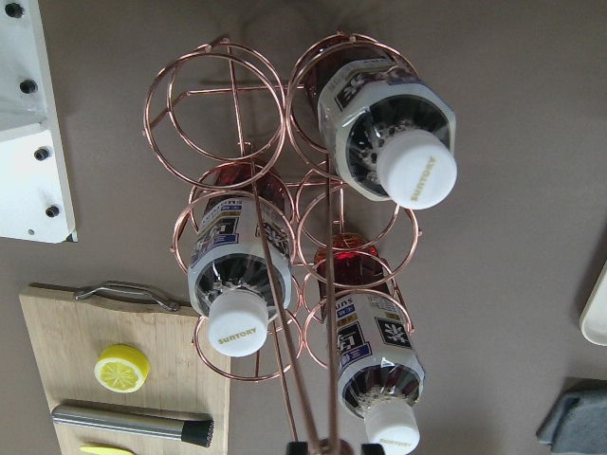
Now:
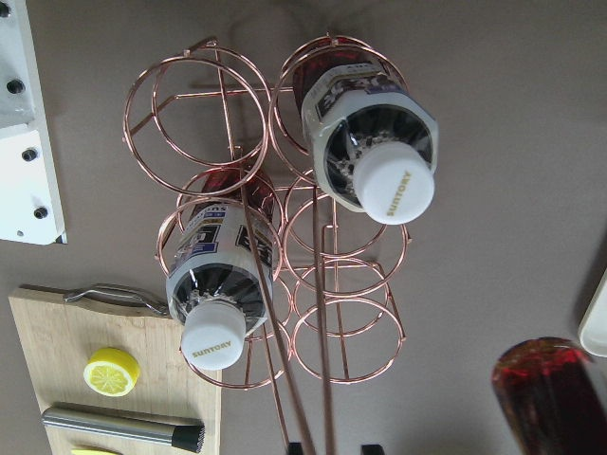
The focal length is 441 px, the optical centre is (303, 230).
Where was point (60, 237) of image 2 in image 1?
[70, 235]
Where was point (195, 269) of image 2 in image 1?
[218, 259]
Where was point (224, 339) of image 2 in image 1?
[249, 326]
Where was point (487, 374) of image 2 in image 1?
[491, 365]
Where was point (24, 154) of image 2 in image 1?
[36, 154]
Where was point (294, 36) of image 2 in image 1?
[305, 35]
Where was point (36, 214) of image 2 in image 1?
[48, 213]
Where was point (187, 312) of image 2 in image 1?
[210, 301]
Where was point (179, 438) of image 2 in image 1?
[189, 433]
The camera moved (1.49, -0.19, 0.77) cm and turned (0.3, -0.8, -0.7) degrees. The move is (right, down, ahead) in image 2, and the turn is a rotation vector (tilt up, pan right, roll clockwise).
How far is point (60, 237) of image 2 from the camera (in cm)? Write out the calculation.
Match in image 1: (70, 235)
Lens distortion: small
Corrected for the turn = (70, 235) rotated by (-0.3, 0.8, 0.7) degrees = (78, 234)
Shift in x = 78 - 60 = 18 px
Pixels from centre = 78 - 303 = -225 px
Depth = (focal length · move right - pixels from centre · move ahead) / shift = (441 · 1.49 - (-225) · 0.77) / 18 = (657.09 - (-173.25)) / 18 = 830.34 / 18 = 46.1 cm
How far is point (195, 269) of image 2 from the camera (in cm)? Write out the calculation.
Match in image 1: (218, 259)
Lens distortion: small
Corrected for the turn = (218, 259) rotated by (-0.3, 0.8, 0.7) degrees = (224, 260)
Shift in x = 224 - 195 = 29 px
Pixels from centre = 224 - 303 = -79 px
Depth = (focal length · move right - pixels from centre · move ahead) / shift = (441 · 1.49 - (-79) · 0.77) / 29 = (657.09 - (-60.83)) / 29 = 717.92 / 29 = 24.8 cm
